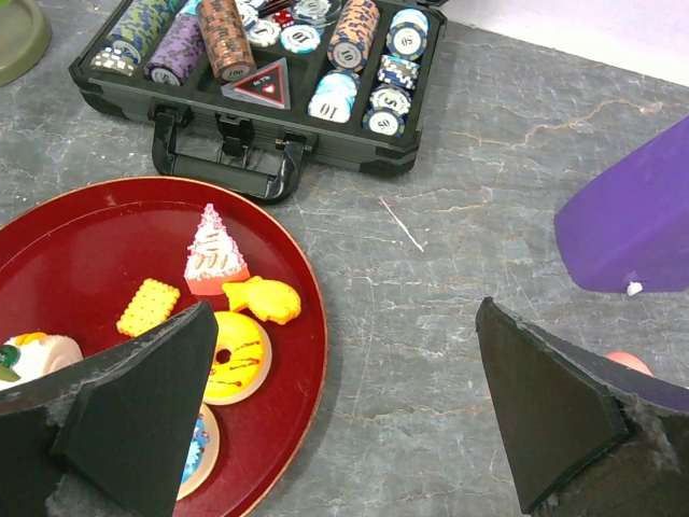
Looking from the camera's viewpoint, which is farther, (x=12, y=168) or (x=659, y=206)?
(x=12, y=168)

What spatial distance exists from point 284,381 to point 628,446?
0.999 ft

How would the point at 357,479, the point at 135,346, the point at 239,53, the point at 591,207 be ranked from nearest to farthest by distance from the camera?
the point at 135,346, the point at 357,479, the point at 591,207, the point at 239,53

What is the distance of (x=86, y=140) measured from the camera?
0.459 m

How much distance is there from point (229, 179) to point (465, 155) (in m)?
0.236

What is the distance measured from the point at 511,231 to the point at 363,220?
0.140 m

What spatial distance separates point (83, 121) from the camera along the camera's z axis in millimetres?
471

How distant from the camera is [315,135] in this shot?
0.412m

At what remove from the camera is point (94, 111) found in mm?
476

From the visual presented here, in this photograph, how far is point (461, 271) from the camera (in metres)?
0.412

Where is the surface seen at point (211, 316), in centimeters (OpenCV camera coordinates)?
(-4.1, 1.8, 14.4)

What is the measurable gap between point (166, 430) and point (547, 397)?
0.086 metres

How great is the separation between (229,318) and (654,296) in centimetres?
36.9

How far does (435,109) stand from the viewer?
503 mm

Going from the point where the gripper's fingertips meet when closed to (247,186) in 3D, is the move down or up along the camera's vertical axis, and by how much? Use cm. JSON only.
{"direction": "up", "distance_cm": 8.1}

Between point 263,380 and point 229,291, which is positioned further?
point 229,291

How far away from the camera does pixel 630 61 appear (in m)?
0.556

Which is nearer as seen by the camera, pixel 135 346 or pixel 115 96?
pixel 135 346

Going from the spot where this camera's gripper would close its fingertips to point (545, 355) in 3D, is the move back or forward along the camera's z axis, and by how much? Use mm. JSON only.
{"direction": "back", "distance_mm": 50}

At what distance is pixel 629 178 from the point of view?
1.167ft

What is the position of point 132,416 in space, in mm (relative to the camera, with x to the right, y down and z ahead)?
(-42, 32, 93)

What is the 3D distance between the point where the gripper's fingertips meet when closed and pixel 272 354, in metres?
0.228

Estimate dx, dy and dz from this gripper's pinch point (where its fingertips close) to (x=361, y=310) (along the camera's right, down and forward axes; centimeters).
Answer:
(1.4, 2.6, 24.0)

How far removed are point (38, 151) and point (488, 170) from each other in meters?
0.441

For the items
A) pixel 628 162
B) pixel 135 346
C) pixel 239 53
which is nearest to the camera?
pixel 135 346

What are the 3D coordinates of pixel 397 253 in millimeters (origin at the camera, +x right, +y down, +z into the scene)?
(48, -4, 418)

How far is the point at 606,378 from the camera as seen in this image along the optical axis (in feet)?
0.276
